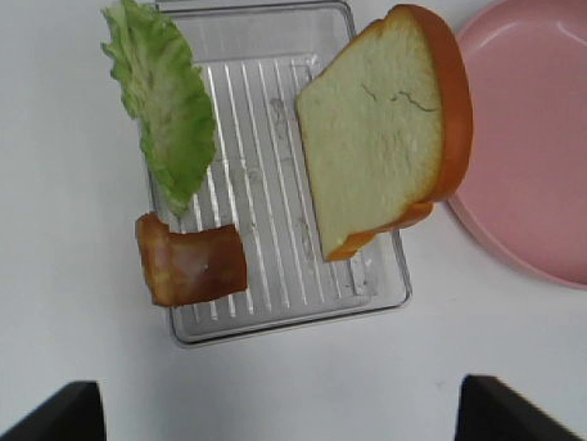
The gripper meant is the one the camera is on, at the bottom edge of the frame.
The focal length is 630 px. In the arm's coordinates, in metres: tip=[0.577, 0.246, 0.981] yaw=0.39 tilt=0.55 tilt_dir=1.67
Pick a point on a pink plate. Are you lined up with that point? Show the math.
Pink plate: pixel (577, 188)
Going straight down, the gripper lands at: (193, 381)
Error right in the image ≈ 0.255 m
Error up in the image ≈ 0.130 m
Image right, in the arm's axes = (cos(yaw), sin(yaw)) = (cos(0.39), sin(0.39)) = (0.925, 0.380)
Image up, in the arm's axes = (-sin(yaw), cos(yaw)) = (-0.380, 0.925)
Move = error right × image right + error up × image up = 0.255 × (0.925, 0.380) + 0.130 × (-0.380, 0.925) = (0.186, 0.217) m
Goal = tip + move = (0.577, 0.246) + (0.186, 0.217) = (0.763, 0.463) m
Length of the move = √(0.186² + 0.217²) = 0.286 m
Lined up (within 0.02 m)? 0.286 ≥ 0.02, so no
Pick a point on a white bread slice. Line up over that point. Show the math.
White bread slice: pixel (385, 116)
Going straight down, the gripper lands at: (193, 381)
Error right in the image ≈ 0.084 m
Error up in the image ≈ 0.132 m
Image right, in the arm's axes = (cos(yaw), sin(yaw)) = (cos(0.39), sin(0.39)) = (0.925, 0.380)
Image up, in the arm's axes = (-sin(yaw), cos(yaw)) = (-0.380, 0.925)
Move = error right × image right + error up × image up = 0.084 × (0.925, 0.380) + 0.132 × (-0.380, 0.925) = (0.028, 0.154) m
Goal = tip + move = (0.577, 0.246) + (0.028, 0.154) = (0.605, 0.400) m
Length of the move = √(0.028² + 0.154²) = 0.157 m
Lined up already (within 0.02 m)? 0.157 ≥ 0.02, so no
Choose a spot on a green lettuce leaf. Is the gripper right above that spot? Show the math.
Green lettuce leaf: pixel (166, 97)
Going straight down, the gripper lands at: (193, 381)
Error right in the image ≈ -0.022 m
Error up in the image ≈ 0.165 m
Image right, in the arm's axes = (cos(yaw), sin(yaw)) = (cos(0.39), sin(0.39)) = (0.925, 0.380)
Image up, in the arm's axes = (-sin(yaw), cos(yaw)) = (-0.380, 0.925)
Move = error right × image right + error up × image up = -0.022 × (0.925, 0.380) + 0.165 × (-0.380, 0.925) = (-0.083, 0.144) m
Goal = tip + move = (0.577, 0.246) + (-0.083, 0.144) = (0.494, 0.390) m
Length of the move = √((-0.083)² + 0.144²) = 0.166 m
Lined up (within 0.02 m)? 0.166 ≥ 0.02, so no
